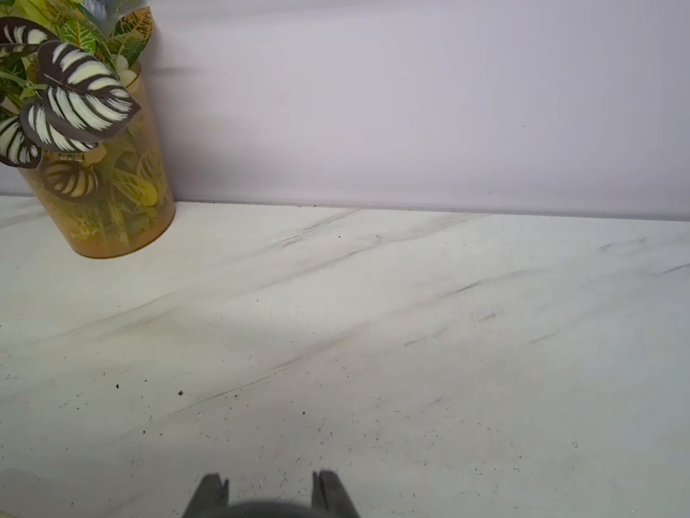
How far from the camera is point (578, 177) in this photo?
0.50 m

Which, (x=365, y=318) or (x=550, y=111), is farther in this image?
(x=550, y=111)

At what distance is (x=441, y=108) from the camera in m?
0.45

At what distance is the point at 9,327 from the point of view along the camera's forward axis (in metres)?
0.33

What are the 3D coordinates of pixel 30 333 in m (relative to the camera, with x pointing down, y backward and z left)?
(0.072, -0.329, 0.326)

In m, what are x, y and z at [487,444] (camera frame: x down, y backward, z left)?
(0.128, -0.297, -0.100)

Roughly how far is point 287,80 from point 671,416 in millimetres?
434

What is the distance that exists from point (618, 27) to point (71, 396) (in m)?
0.58

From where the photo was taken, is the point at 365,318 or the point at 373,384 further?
the point at 365,318

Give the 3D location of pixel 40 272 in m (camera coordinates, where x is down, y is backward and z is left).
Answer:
(0.014, -0.388, 0.366)

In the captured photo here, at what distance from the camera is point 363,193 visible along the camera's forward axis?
1.704 ft

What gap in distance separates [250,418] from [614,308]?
0.34 metres

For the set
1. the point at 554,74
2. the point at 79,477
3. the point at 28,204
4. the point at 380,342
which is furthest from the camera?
the point at 28,204

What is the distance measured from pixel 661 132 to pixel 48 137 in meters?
0.57

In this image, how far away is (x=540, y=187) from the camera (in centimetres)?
50.8

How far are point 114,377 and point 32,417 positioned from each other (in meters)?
0.07

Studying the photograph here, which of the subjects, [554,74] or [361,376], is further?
[554,74]

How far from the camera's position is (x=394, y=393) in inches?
12.56

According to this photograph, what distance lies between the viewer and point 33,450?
253 mm

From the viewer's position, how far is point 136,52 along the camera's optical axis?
0.37 metres

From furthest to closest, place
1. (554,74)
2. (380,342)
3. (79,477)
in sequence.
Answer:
(554,74)
(380,342)
(79,477)

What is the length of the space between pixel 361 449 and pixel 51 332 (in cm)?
32.2

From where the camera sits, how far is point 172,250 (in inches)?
16.72
